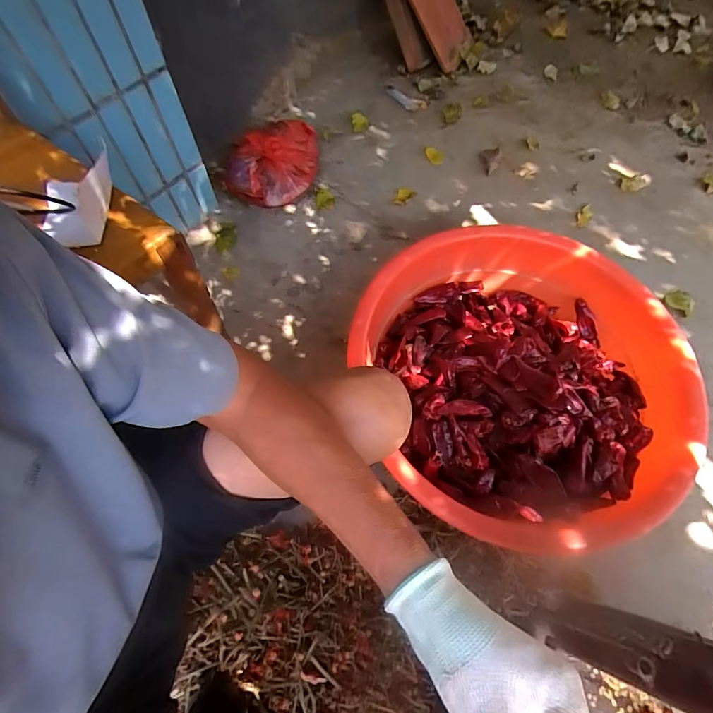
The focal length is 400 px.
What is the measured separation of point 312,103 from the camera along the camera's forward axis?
3.900ft

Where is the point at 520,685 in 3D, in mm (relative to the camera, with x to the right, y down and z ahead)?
(88, 177, 214)

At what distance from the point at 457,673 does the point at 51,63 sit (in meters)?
0.990

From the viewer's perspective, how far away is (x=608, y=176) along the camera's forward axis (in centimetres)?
108.0

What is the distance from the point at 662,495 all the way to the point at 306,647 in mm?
576

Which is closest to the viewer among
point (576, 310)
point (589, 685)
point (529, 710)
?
point (529, 710)

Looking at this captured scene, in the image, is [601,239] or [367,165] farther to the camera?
[367,165]

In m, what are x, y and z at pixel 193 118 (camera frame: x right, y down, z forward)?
(-0.467, -0.681, 1.143)

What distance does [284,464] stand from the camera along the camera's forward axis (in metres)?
0.322

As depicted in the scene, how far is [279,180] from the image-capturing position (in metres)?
1.035

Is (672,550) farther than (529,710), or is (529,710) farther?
(672,550)

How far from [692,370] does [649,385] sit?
8.2 centimetres

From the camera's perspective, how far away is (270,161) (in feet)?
3.320

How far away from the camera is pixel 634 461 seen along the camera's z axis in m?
0.671

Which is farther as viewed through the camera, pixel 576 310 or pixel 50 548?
pixel 576 310

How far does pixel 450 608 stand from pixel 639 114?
1.477 metres

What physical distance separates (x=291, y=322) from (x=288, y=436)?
649 mm

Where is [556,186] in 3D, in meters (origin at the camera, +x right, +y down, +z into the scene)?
(0.539, -0.457, 1.074)

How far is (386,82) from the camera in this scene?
1.219 metres

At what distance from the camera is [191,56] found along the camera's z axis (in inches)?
39.02

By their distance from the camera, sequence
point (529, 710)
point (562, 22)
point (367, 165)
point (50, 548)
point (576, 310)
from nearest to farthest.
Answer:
1. point (529, 710)
2. point (50, 548)
3. point (576, 310)
4. point (367, 165)
5. point (562, 22)

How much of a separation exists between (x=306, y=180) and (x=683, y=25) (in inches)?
52.43

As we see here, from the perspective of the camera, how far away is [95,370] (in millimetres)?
238
